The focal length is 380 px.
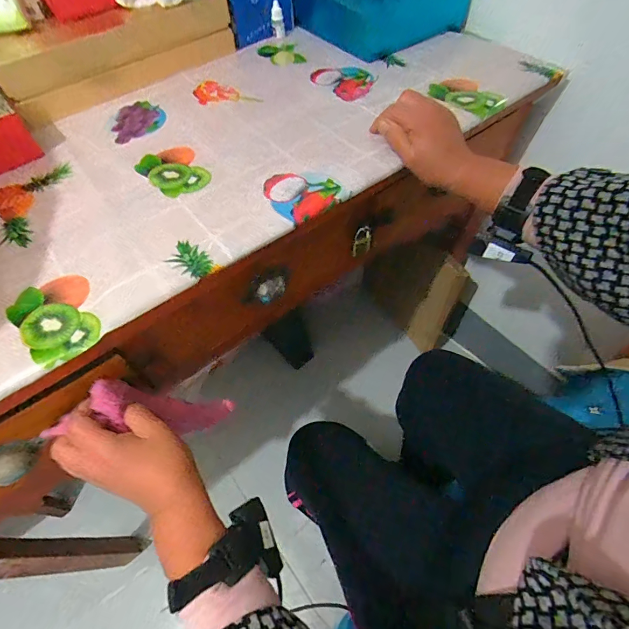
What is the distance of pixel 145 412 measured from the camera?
37.8cm

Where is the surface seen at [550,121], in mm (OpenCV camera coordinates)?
(428, -350, 684)

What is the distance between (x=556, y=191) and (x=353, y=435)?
1.620 feet

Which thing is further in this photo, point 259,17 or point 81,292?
point 259,17

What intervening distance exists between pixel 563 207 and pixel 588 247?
48mm

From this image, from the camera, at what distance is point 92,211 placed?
442 mm

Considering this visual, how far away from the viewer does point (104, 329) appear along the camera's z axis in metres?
0.349

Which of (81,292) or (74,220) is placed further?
(74,220)

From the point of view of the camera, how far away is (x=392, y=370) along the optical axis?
50.28 inches

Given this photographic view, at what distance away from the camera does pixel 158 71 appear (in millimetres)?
629

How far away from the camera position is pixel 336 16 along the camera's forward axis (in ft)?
2.111

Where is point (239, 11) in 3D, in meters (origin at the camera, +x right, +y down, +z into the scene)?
(-0.132, -0.534, 0.664)

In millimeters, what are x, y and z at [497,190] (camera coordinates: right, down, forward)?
(229, -156, 473)

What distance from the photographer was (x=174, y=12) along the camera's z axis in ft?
1.912

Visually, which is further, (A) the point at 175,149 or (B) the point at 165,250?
(A) the point at 175,149

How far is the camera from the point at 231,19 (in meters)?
0.628

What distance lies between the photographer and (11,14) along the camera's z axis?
1.696 feet

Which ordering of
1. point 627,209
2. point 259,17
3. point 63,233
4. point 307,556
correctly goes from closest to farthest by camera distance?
point 627,209 < point 63,233 < point 259,17 < point 307,556

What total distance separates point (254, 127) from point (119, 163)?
0.186 meters

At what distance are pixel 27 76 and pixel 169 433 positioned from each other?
0.576 m

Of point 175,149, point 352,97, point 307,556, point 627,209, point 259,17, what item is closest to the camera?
point 627,209

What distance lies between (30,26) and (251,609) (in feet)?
2.555

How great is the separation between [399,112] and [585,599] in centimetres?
47.2
